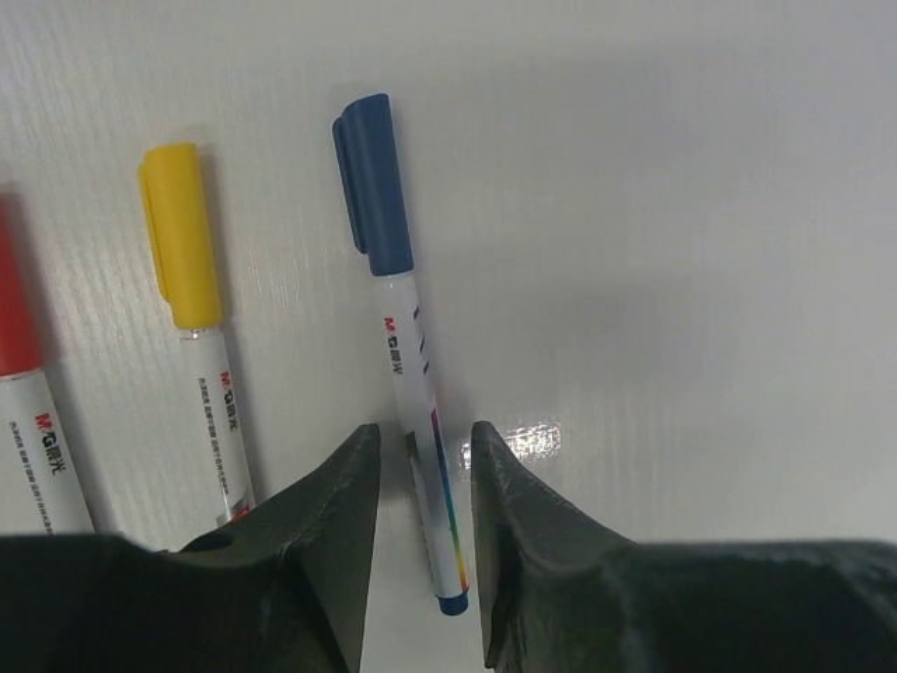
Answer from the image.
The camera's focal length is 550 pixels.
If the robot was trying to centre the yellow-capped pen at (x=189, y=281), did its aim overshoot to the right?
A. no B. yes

B. yes

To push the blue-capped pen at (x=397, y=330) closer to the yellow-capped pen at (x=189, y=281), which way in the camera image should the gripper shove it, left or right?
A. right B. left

B. left

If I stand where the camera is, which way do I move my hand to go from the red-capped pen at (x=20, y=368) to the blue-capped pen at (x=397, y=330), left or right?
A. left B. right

B. right

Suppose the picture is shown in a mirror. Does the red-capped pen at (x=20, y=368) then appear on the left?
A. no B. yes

A. no

